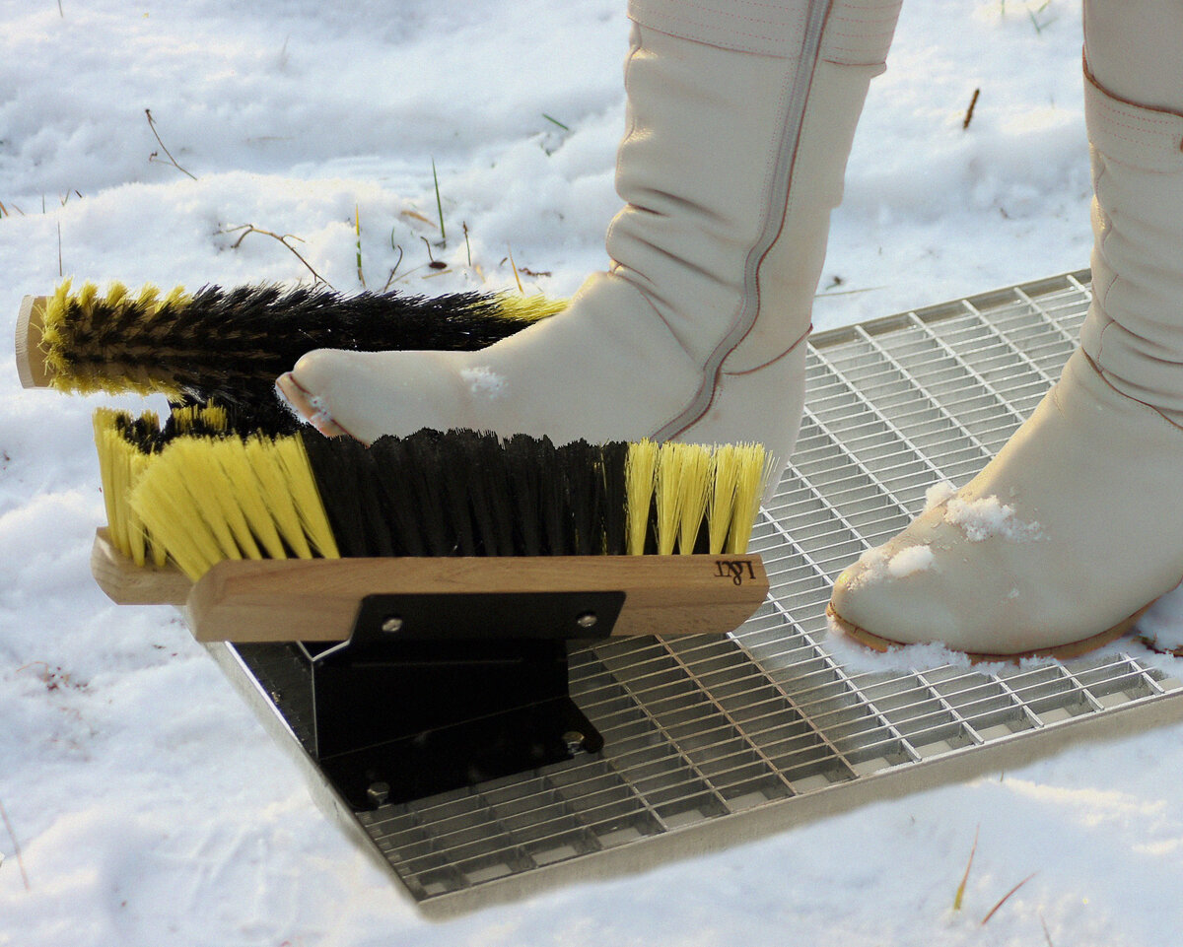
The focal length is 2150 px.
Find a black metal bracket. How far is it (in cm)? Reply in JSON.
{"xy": [452, 691], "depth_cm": 96.4}
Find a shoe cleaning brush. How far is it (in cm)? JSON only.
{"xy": [419, 525], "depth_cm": 91.7}
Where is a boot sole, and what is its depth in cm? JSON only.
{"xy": [984, 656], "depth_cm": 103.7}
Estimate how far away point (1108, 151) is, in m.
0.966
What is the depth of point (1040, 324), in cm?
129.2
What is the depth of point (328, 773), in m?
0.960
